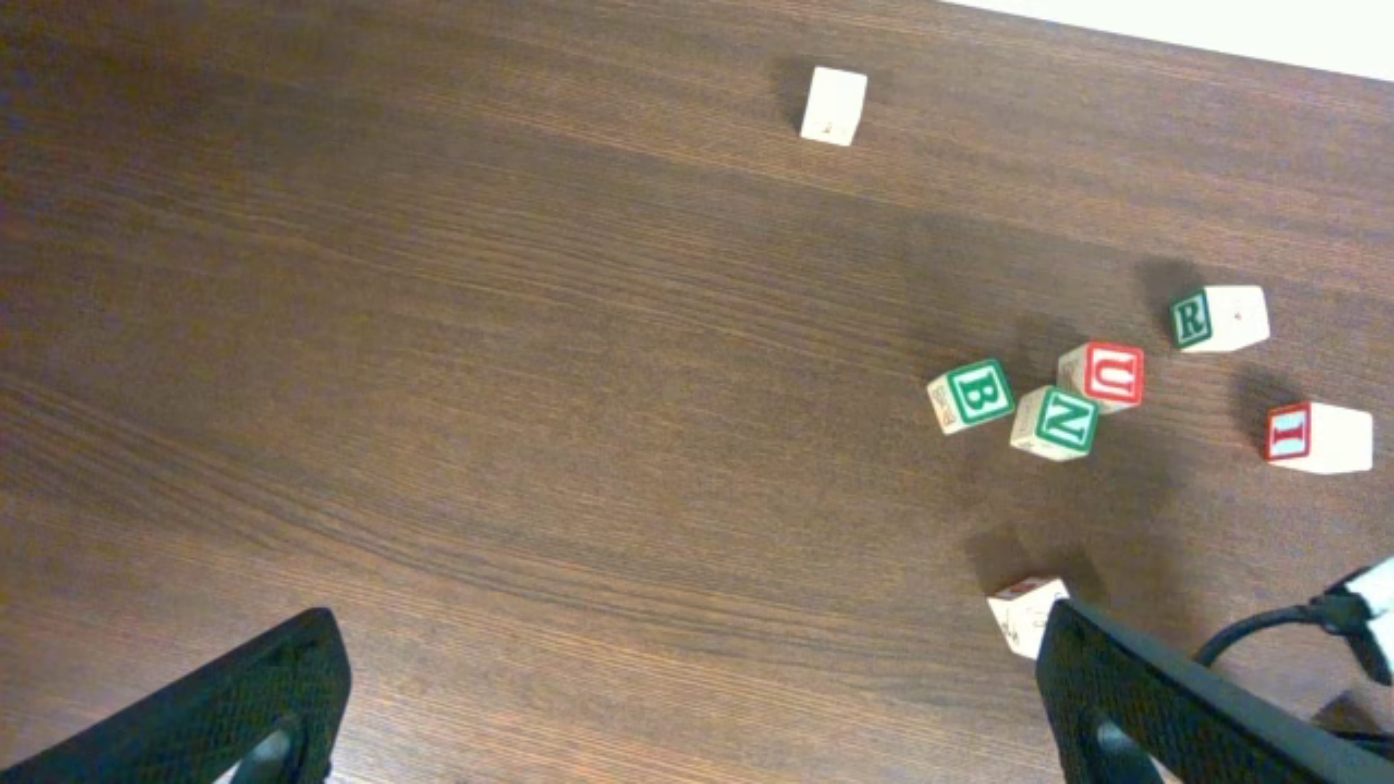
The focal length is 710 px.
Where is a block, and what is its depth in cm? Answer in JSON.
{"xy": [1318, 434], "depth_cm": 36.4}
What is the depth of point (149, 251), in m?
0.421
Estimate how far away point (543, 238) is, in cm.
42.2
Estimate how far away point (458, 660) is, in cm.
37.0
